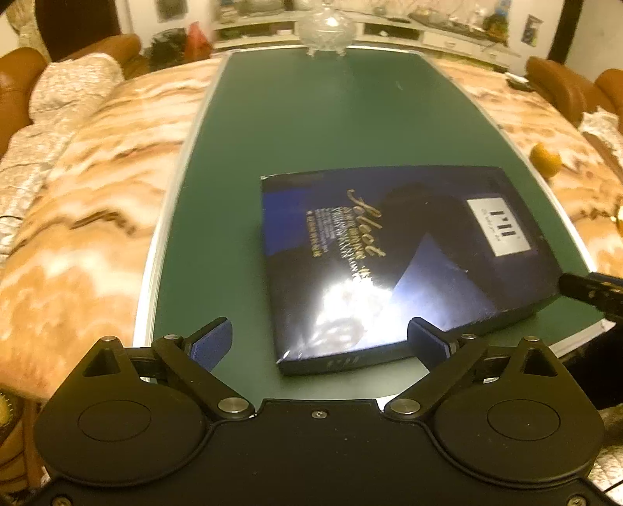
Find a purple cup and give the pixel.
I can't spot any purple cup.
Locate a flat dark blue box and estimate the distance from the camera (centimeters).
(405, 257), 21.5 centimetres
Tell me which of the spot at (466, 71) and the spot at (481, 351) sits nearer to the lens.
Of the spot at (466, 71) and the spot at (481, 351), nearest the camera position is the spot at (481, 351).
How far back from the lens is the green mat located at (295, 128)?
The camera's distance to the green mat located at (295, 128) comes out to 41.5 centimetres.
